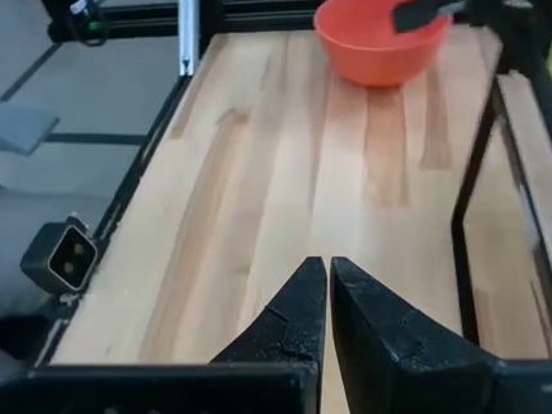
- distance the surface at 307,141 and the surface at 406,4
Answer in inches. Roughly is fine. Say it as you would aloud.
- Seven inches.
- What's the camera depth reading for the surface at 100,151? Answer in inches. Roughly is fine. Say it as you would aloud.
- Seventy-seven inches.
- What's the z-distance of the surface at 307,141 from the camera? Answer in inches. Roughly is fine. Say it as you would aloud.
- Eighteen inches.
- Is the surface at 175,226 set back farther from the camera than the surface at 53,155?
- No.
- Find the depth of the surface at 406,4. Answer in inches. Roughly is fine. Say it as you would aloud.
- Twelve inches.
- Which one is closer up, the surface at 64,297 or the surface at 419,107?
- The surface at 64,297.
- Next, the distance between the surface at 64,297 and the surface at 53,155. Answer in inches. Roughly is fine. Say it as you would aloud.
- Seventy-four inches.
